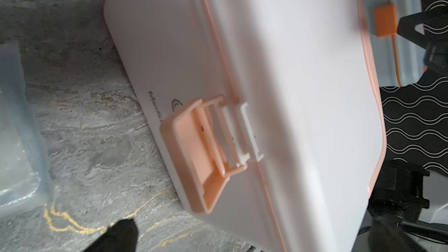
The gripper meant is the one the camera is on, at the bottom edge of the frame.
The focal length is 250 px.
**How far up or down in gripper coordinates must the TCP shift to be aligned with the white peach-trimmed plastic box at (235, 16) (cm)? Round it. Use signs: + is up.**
7

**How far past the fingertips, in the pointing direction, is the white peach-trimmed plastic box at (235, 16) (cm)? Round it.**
6

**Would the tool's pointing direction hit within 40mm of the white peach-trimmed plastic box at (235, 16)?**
no

